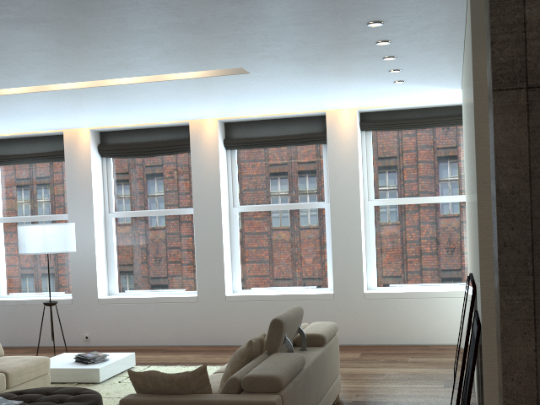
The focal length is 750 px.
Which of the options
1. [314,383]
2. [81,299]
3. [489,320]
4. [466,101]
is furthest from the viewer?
[81,299]

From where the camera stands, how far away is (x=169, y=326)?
397 inches

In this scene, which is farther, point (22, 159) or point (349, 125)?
point (22, 159)

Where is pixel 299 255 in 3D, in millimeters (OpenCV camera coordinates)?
(402, 708, 9998)

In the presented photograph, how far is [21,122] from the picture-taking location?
9.45 meters

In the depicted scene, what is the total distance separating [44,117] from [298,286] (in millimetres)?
3863

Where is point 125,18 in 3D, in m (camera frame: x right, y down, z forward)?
(-0.93, -1.19, 4.91)

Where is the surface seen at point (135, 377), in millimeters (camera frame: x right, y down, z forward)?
(-846, 1101, 4673)

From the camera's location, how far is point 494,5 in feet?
7.67

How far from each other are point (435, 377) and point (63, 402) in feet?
12.1

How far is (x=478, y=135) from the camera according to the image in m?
4.32

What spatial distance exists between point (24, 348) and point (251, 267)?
136 inches

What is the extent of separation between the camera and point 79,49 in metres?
5.71

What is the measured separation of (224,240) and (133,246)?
1.45m

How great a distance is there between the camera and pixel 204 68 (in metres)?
6.60

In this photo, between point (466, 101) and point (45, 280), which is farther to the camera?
point (45, 280)

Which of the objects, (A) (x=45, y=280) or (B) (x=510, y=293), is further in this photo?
(A) (x=45, y=280)

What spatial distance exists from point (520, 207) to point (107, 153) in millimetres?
8835

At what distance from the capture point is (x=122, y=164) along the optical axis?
10.7m

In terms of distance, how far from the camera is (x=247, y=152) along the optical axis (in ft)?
33.6

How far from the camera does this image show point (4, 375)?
678 cm

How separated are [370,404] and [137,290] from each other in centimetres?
490

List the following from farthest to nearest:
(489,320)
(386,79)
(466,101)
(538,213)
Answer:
(386,79), (466,101), (489,320), (538,213)
